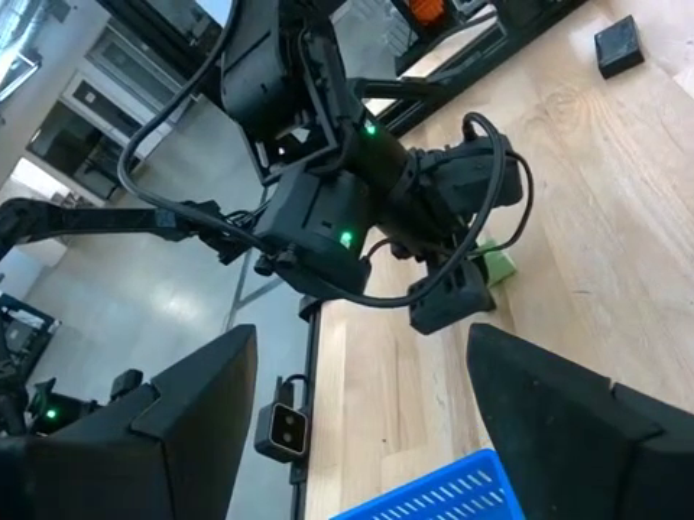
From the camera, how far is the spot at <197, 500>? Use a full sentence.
The camera sees the spot at <197, 500> at a depth of 6.8cm.

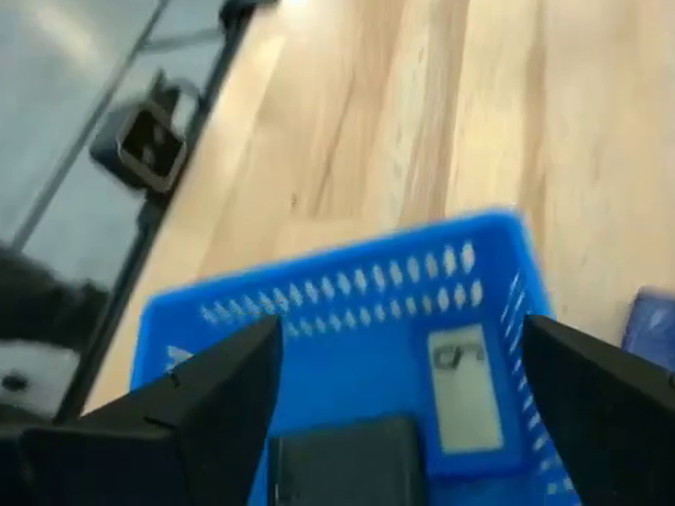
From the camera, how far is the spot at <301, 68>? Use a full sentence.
The camera sees the spot at <301, 68> at a depth of 33.7cm.

